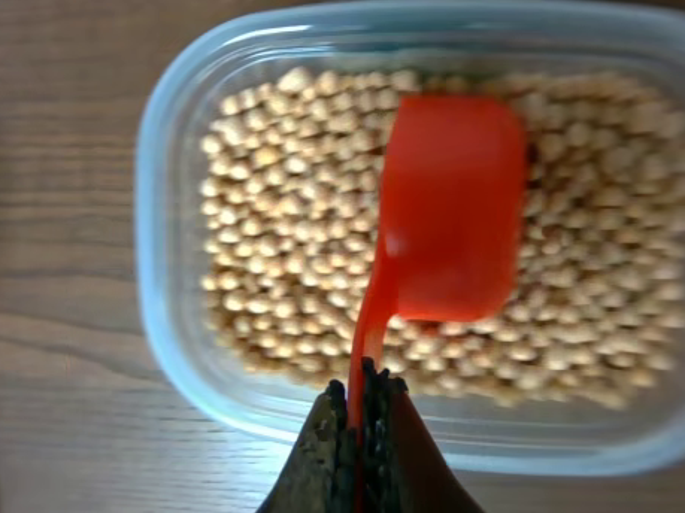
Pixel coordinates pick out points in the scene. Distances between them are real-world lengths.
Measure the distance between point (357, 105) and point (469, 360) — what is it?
84 millimetres

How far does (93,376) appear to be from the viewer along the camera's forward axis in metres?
0.224

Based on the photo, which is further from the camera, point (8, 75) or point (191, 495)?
point (191, 495)

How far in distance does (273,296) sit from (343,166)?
0.045m

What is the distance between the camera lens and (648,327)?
0.439 feet

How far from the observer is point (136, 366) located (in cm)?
21.9

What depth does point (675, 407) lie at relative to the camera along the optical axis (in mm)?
135

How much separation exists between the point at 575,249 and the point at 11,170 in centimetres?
22.7

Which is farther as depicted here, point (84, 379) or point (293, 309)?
point (84, 379)

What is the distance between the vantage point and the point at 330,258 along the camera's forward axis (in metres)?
0.149

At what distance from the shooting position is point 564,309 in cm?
13.9

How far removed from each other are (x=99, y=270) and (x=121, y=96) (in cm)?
7.6

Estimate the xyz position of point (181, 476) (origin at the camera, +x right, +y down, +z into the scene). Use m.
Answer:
(-0.075, 0.103, 0.226)

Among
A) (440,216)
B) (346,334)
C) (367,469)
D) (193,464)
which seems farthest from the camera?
(193,464)

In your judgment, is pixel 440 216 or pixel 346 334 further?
pixel 346 334

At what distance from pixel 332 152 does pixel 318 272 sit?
0.036m

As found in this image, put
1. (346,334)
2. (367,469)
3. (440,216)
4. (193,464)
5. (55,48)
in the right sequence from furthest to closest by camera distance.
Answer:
1. (193,464)
2. (55,48)
3. (346,334)
4. (440,216)
5. (367,469)

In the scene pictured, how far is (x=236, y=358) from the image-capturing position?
151mm

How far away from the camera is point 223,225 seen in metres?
0.150

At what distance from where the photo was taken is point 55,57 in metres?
0.200

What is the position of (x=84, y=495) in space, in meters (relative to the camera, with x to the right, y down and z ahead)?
(-0.126, 0.117, 0.236)

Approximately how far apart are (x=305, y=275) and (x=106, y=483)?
0.553 ft

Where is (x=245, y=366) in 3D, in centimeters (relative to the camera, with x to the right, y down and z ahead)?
(-3.0, 3.4, 15.0)
